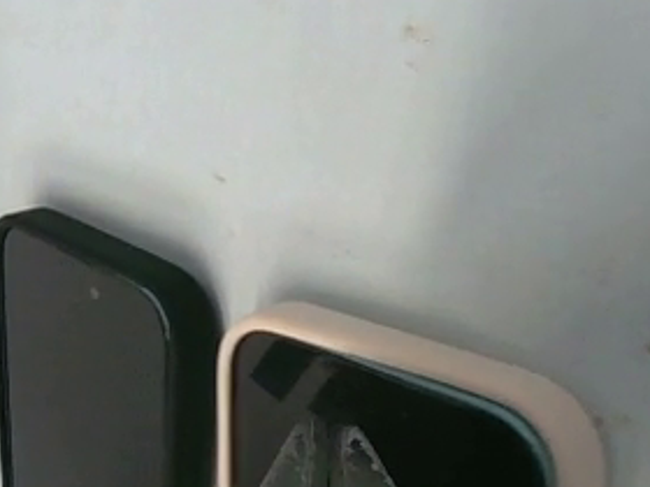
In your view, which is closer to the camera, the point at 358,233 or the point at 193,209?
the point at 358,233

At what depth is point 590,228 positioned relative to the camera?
0.422ft

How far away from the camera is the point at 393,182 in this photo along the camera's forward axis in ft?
0.500

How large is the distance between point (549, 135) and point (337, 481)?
58 millimetres

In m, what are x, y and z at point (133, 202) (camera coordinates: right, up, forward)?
(-0.043, 0.009, 0.205)

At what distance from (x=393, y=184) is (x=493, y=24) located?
3.1 cm

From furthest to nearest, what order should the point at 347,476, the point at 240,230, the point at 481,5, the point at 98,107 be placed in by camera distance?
the point at 98,107 > the point at 240,230 > the point at 481,5 > the point at 347,476

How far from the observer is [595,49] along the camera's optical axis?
0.410 feet

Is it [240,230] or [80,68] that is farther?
[80,68]

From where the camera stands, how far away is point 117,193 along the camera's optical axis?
0.209m

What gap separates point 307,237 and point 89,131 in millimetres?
71

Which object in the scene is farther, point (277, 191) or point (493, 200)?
point (277, 191)

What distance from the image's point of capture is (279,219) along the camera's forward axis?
0.567 ft

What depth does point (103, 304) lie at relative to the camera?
0.198 metres

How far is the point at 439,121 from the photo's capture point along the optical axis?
0.144 meters

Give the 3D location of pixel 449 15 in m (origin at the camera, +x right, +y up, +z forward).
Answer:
(0.019, 0.034, 0.141)

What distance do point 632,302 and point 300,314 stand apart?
0.061m

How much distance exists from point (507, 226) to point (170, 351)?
80 millimetres

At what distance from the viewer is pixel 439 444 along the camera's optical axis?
0.458 ft

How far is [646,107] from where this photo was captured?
0.121 m

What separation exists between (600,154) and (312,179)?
2.21 inches

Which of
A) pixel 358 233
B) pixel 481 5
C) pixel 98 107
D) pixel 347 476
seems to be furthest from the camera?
pixel 98 107

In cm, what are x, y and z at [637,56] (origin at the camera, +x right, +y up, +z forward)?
(4.1, 2.4, 12.1)
